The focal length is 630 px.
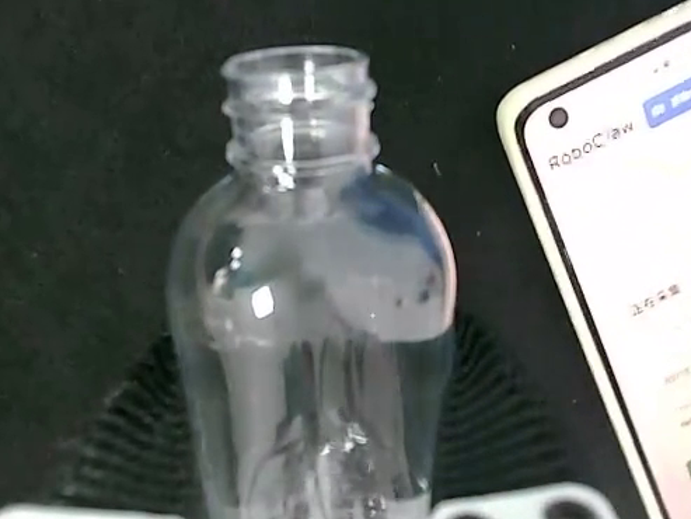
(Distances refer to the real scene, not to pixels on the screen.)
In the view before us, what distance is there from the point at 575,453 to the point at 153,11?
0.394 ft

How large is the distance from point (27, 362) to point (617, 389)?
0.506 ft

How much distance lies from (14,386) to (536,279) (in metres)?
0.133

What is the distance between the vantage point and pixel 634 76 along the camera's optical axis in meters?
0.150

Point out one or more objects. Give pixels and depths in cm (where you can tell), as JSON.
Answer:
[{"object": "clear bottle", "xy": [307, 284]}, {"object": "phone", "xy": [679, 284], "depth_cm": 16.7}]

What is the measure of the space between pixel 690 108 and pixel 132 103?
0.436ft

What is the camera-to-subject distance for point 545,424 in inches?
3.68

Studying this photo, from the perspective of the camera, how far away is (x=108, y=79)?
5.56 inches

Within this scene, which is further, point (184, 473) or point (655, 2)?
point (655, 2)

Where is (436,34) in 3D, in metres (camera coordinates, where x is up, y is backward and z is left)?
(0.052, -0.145, -0.021)

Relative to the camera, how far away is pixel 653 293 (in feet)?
0.548

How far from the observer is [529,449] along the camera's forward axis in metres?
0.090

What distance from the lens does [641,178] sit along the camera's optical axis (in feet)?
0.516

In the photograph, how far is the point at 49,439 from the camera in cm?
16.4

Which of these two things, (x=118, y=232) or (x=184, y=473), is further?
(x=118, y=232)

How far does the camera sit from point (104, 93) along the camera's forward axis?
0.466ft

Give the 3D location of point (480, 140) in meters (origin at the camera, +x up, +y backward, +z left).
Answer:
(0.029, -0.153, -0.033)
